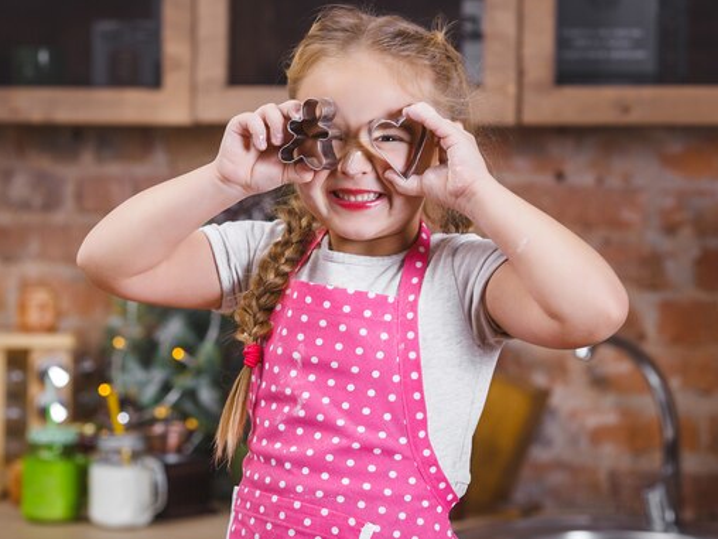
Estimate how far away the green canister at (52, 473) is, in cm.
272.2
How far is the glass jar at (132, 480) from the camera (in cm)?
268.2
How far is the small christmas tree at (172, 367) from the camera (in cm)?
282.1
